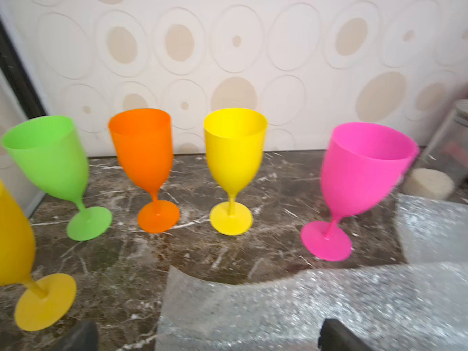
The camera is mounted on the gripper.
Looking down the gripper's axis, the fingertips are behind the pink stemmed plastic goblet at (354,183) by 17.0 cm.
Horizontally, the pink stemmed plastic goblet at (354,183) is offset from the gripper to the right.
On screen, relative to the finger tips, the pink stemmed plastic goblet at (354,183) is higher.
